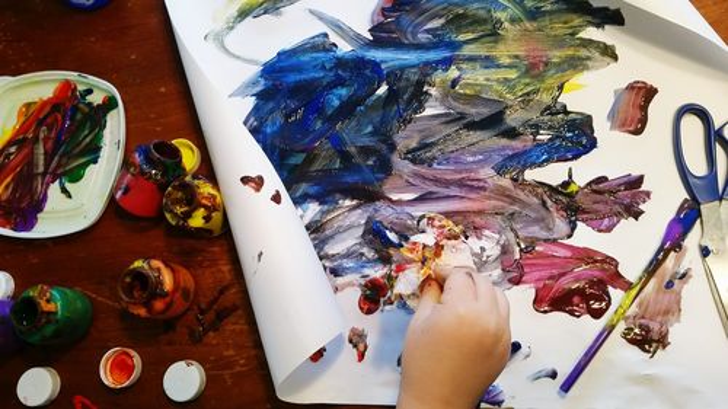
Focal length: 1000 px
### I need the width of the plastic lid near x=38, y=386. [centimeters]
3.2

### Quick one: is the green paint jar near x=51, y=315 under 10 centimetres wide? Reply YES or NO.
YES.

### What's the span of the blue scissor handle near x=689, y=178 along its longest direction, in centimeters?
6.7

### How far away from the viewer does the blue scissor handle near x=689, y=178 sit, in centimeters?
67.5

### Depth estimate for the plastic lid near x=38, y=386, please. [centimeters]
69.4

